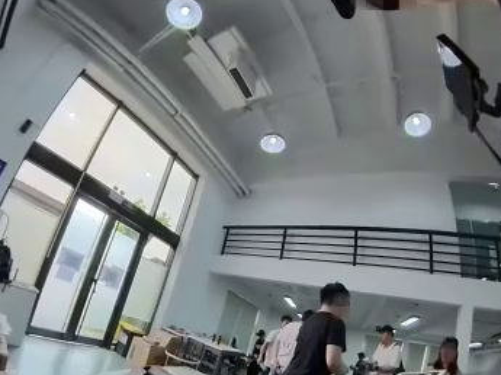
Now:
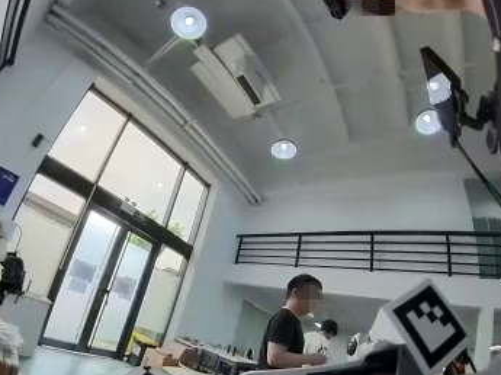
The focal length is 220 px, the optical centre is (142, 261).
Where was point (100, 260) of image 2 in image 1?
[88, 249]
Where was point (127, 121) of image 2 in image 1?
[117, 109]
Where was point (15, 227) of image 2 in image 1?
[2, 214]
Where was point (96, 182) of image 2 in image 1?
[84, 170]
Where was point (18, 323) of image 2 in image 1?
[5, 312]
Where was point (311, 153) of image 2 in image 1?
[300, 148]
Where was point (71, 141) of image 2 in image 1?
[60, 128]
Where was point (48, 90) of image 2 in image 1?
[38, 75]
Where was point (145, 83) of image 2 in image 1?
[137, 71]
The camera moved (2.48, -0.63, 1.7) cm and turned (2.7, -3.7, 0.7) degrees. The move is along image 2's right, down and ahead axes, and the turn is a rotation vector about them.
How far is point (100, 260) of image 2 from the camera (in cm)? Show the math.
Match in image 1: (88, 249)
Lens distortion: small
Corrected for the turn = (88, 249) rotated by (-2.7, 3.7, -0.7) degrees = (103, 260)
Shift in x = 103 - 100 = 3 px, too small to triangulate
Depth ≈ 369.2 cm
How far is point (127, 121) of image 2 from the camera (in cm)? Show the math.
Match in image 1: (117, 109)
Lens distortion: too large to triangulate
Depth ≈ 385.1 cm
